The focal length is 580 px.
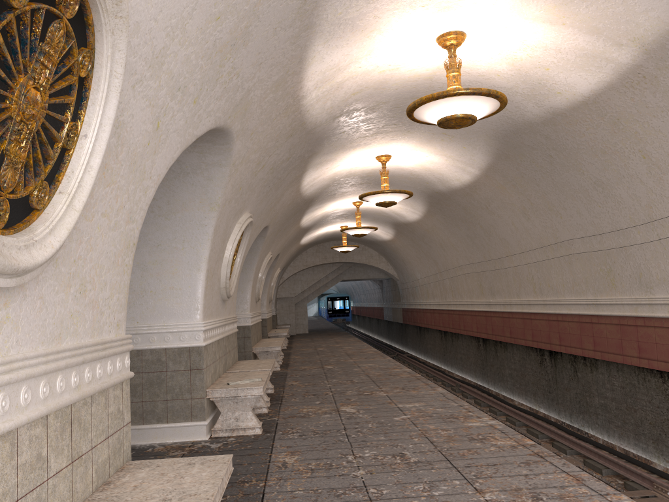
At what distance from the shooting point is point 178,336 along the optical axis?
615 centimetres

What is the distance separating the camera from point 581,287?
931 cm

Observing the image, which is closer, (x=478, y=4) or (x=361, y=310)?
(x=478, y=4)

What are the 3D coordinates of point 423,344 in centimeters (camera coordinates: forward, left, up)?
(2221, -339, -359)

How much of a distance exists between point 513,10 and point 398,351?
71.7ft

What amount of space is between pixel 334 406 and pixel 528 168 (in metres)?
4.67

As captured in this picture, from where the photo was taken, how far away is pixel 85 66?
7.36ft

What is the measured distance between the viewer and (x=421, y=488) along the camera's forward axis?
4163 millimetres

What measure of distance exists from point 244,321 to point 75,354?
377 inches

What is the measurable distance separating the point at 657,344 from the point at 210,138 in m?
6.13

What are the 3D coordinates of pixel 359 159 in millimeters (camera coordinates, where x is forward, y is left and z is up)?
(10702, -465, 1684)

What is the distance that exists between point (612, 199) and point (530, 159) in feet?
4.69

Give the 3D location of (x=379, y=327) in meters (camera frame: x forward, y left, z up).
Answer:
(34.07, -2.67, -4.48)

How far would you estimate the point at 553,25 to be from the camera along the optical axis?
18.2 feet

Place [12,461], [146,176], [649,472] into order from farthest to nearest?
[649,472]
[146,176]
[12,461]

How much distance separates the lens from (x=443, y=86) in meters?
7.31

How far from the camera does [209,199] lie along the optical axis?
5889 mm

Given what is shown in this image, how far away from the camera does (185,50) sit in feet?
10.4

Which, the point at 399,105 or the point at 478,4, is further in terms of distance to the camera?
the point at 399,105

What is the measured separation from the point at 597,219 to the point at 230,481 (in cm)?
629

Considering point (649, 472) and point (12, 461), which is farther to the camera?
point (649, 472)

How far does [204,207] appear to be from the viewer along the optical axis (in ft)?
19.5

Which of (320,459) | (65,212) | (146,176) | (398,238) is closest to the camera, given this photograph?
(65,212)
